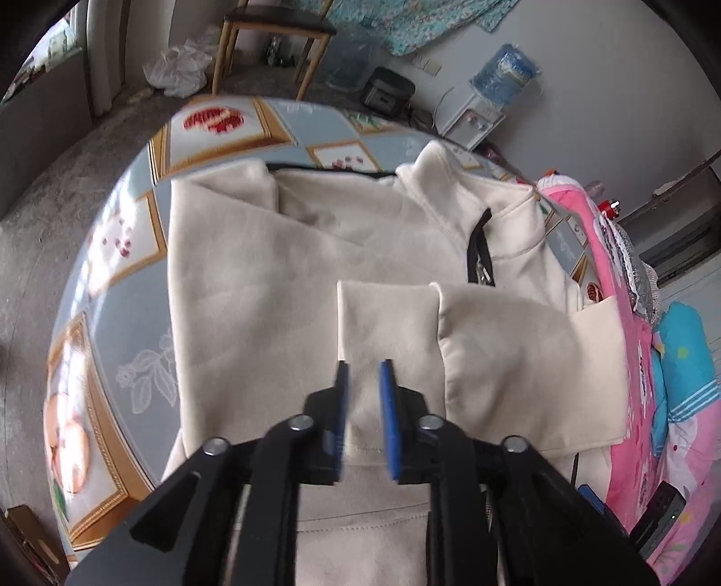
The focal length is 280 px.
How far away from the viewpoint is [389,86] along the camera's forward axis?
1.016 m

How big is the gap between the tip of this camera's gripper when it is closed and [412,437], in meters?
0.056

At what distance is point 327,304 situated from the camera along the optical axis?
0.181m

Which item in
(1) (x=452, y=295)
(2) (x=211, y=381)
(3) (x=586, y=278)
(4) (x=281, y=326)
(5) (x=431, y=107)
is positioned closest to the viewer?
(2) (x=211, y=381)

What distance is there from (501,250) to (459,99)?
152.6 centimetres

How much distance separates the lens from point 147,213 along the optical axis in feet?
0.547

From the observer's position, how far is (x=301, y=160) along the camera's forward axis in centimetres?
24.7

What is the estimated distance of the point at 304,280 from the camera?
0.178 metres

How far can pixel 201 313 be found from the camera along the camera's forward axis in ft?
0.457

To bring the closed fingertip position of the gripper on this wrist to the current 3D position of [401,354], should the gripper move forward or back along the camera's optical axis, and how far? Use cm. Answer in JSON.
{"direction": "forward", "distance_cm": 3.9}

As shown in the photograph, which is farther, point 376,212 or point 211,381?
point 376,212

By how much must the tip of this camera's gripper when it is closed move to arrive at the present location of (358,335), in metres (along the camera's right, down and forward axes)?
(-0.001, -0.015, 0.035)

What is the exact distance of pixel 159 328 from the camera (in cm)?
14.1

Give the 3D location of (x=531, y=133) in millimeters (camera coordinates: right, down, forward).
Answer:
(1172, -1159, 1353)

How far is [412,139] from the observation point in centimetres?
33.6

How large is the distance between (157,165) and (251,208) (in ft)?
0.431

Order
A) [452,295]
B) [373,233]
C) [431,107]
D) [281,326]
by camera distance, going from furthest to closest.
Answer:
[431,107] → [373,233] → [452,295] → [281,326]

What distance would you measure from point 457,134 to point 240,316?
5.642 ft

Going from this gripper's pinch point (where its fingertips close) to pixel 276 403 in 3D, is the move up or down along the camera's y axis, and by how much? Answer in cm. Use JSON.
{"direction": "down", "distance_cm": 2.3}

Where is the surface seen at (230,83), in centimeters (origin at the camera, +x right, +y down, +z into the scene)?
(-60.4, -102.1, 87.6)

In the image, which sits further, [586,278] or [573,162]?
[573,162]

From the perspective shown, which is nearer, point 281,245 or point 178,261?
point 178,261

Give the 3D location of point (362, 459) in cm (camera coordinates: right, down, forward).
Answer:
(0.1, 9.0, 14.1)

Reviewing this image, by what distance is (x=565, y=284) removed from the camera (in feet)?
0.995

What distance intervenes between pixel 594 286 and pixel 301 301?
517 mm

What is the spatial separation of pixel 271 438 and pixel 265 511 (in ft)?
0.084

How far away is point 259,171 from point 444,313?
0.169 meters
